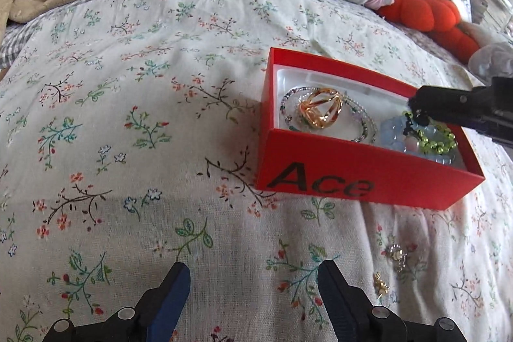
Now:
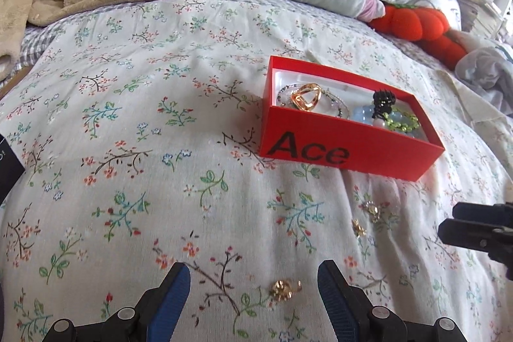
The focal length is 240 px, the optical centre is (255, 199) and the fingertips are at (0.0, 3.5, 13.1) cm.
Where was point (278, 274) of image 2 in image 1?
out of view
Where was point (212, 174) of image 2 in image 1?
[191, 223]
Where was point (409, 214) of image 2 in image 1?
[438, 258]
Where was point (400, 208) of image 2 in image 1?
[429, 252]
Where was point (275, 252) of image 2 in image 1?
[276, 329]
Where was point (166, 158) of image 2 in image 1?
[128, 202]
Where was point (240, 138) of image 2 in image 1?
[229, 165]
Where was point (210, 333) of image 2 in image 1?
out of view
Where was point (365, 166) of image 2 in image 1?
[390, 197]
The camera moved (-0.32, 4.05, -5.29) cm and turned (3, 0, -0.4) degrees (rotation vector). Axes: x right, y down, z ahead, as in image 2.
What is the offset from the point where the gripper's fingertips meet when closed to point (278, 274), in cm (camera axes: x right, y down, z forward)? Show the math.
Match in image 1: out of view, so can't triangulate
Depth by eye ≈ 15.6 cm
Right of the camera = (x − centre x) × depth / focal length = (278 − 255) × 15.6 / 240 = 1.5 cm
Down from the camera = (y − centre y) × depth / focal length = (274 − 199) × 15.6 / 240 = 4.9 cm
From the fingertips = (right, down, depth) − fingertips = (1.5, 4.9, 15.6) − (0.0, 3.5, 13.1) = (1.5, 1.4, 2.5) cm
Would closing now pinch that exact spot? no
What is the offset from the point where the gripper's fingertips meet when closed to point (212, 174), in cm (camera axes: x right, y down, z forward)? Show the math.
Match in image 1: (191, 223)
Lens distortion: small
With the camera's turn undone = (191, 223) rotated by (-3, 0, 0.4) degrees = (190, 235)
Shift in y = 235 − 174 = 61 px
Pixels from centre = 235 − 199 = 36 px
Depth = (focal length × move down − pixels from centre × move ahead) / shift = (240 × 4.05 − 36 × (-5.29)) / 61 = (972 − (-190.44)) / 61 = 1162.44 / 61 = 19.1 cm
Right of the camera = (x − centre x) × depth / focal length = (212 − 255) × 19.1 / 240 = -3.4 cm
Down from the camera = (y − centre y) × depth / focal length = (174 − 199) × 19.1 / 240 = -2.0 cm
From the fingertips = (right, down, depth) − fingertips = (-3.4, -2.0, 19.1) − (0.0, 3.5, 13.1) = (-3.4, -5.5, 6.0) cm
Would closing now pinch that exact spot? no
